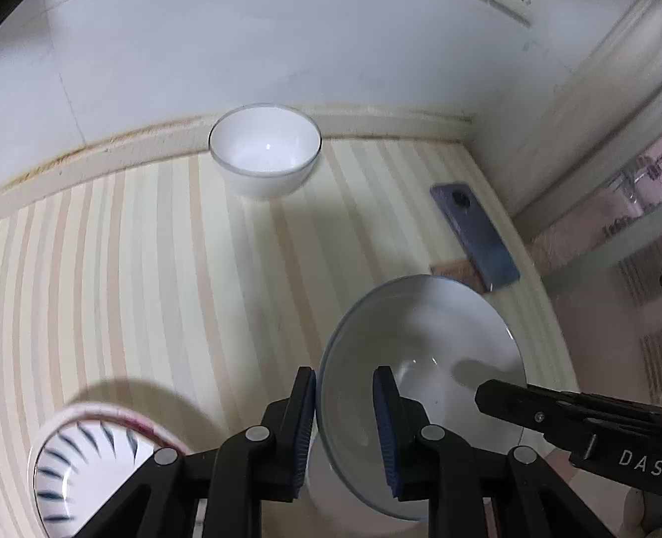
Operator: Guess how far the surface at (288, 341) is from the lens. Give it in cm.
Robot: 25.6 centimetres.
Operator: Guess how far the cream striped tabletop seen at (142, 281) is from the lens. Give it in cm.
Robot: 24.8 centimetres.
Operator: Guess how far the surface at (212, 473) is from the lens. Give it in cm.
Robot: 6.1 centimetres.
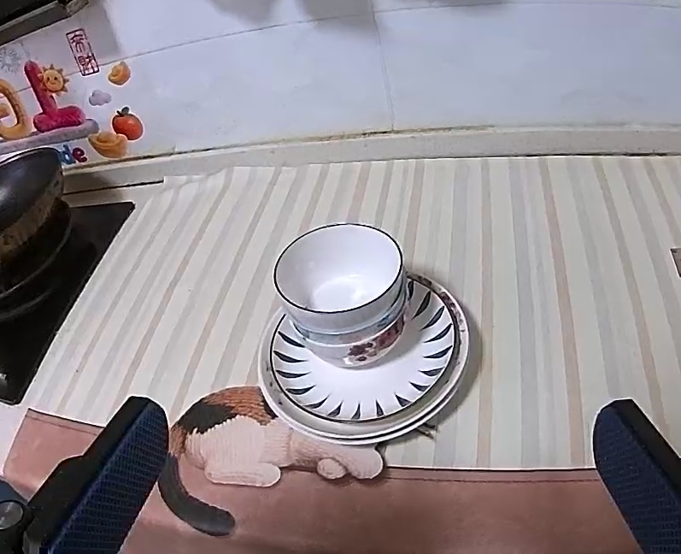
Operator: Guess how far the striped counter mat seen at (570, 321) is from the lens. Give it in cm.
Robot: 51.3 centimetres.
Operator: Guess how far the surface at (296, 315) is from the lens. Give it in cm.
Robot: 44.2 centimetres.
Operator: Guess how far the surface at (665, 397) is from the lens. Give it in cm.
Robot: 42.6 centimetres.
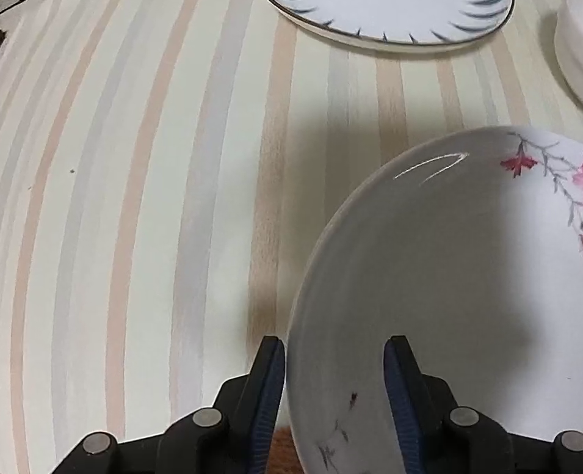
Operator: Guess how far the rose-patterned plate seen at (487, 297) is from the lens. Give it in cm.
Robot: 14.4 centimetres.
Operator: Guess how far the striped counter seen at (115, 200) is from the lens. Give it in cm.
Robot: 19.5 centimetres.
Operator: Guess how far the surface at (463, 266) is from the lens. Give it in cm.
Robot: 14.4 centimetres.
